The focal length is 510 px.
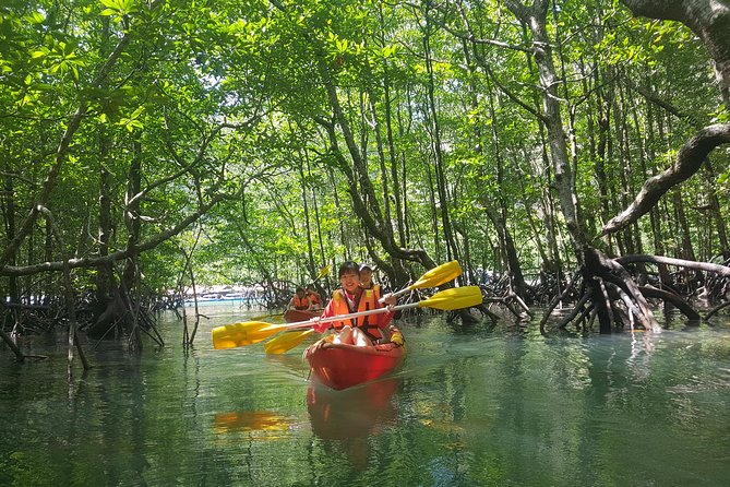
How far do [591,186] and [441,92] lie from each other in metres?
5.71

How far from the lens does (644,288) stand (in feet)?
27.9

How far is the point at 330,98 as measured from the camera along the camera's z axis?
10.5 meters

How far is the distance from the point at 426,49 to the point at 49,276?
10167 mm

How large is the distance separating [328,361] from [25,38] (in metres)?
3.48

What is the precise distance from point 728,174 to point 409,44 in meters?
12.3

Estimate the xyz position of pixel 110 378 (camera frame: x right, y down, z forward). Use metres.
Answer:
(-3.28, 1.74, 6.59)

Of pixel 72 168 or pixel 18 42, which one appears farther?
pixel 72 168

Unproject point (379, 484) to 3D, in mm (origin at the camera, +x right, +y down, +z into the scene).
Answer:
(75, 1274, 2703)

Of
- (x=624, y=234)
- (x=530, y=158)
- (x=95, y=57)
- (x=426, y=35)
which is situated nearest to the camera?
(x=95, y=57)

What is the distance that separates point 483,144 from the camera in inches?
548

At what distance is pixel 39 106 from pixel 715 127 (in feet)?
21.2

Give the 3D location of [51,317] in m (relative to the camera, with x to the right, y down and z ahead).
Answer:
(-8.32, 1.96, 13.56)

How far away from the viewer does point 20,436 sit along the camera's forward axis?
3.96m

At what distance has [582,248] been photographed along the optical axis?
324 inches

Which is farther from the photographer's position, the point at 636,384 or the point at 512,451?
the point at 636,384

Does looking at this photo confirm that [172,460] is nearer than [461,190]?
Yes

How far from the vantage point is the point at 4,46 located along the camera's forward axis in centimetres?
256

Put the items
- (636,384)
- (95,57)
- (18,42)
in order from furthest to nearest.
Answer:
(95,57)
(636,384)
(18,42)

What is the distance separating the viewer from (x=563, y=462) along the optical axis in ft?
9.53

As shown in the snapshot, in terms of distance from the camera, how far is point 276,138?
9211mm

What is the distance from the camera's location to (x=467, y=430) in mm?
3619

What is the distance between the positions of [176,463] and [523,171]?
16.6 meters
